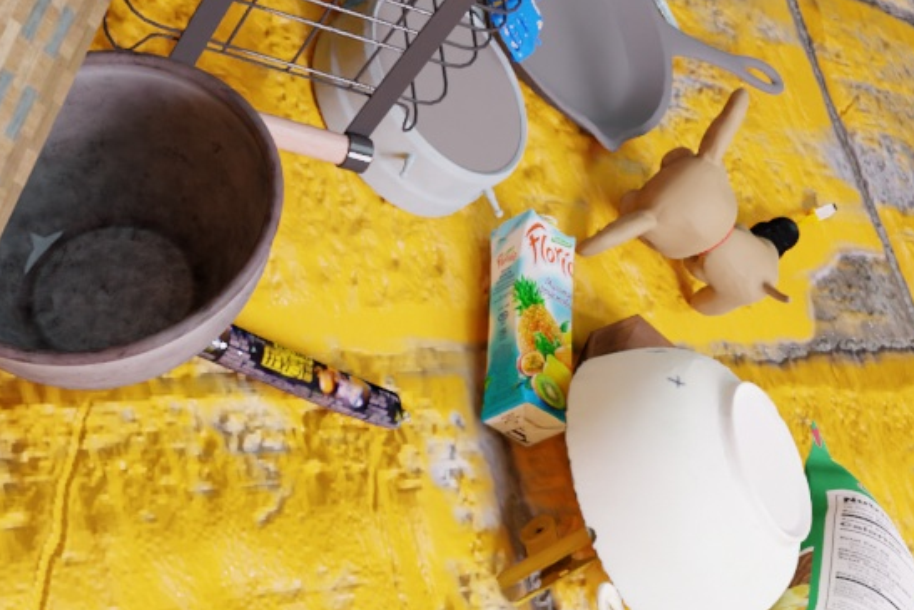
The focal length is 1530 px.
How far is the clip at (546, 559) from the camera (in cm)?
75.1
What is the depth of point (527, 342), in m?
0.788
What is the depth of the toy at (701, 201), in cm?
91.7
